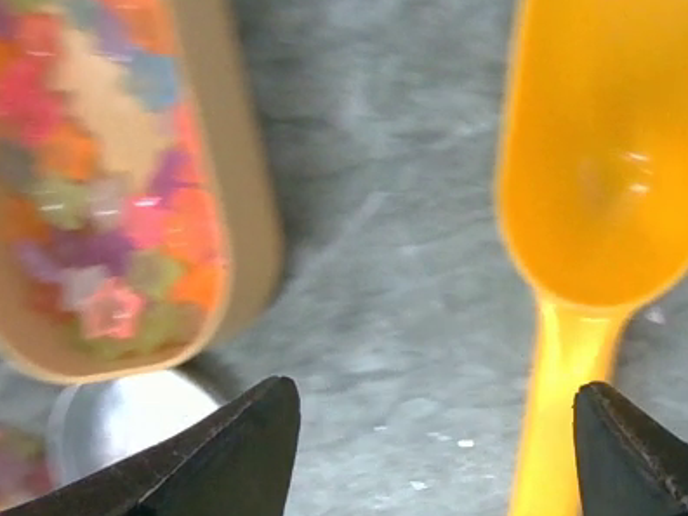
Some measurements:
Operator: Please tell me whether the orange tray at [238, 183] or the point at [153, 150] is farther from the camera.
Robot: The point at [153, 150]
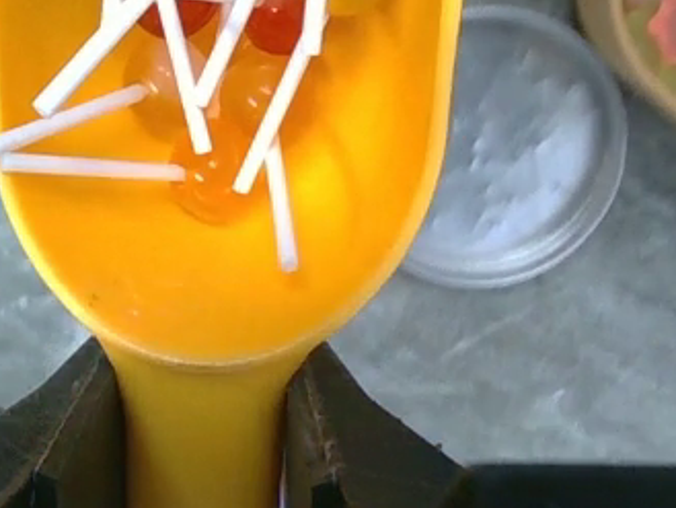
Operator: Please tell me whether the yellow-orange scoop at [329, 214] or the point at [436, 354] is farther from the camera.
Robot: The point at [436, 354]
